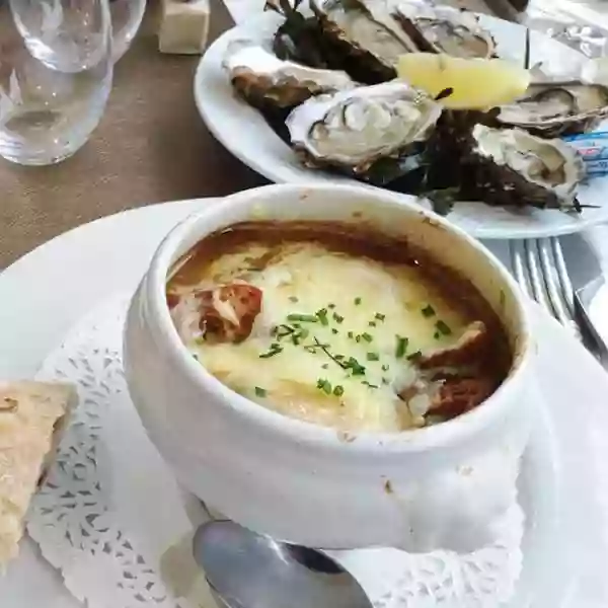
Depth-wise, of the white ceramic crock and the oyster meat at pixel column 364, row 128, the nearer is the white ceramic crock.
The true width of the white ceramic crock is 12.5cm.
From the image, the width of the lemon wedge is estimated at 2.4cm.
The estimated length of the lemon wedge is 6.3cm.
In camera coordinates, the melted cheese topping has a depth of 49.5cm.
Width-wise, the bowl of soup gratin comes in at 13.0cm.
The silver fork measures 2.0cm across.
